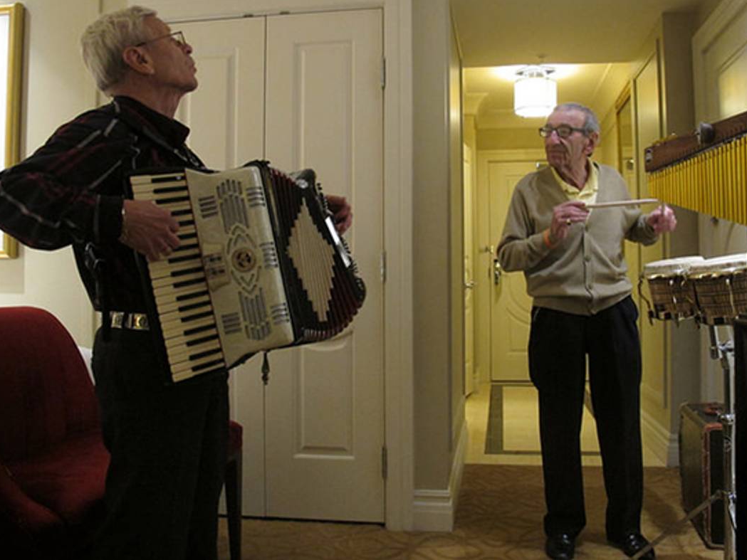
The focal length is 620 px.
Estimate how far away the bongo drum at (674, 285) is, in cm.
180.7
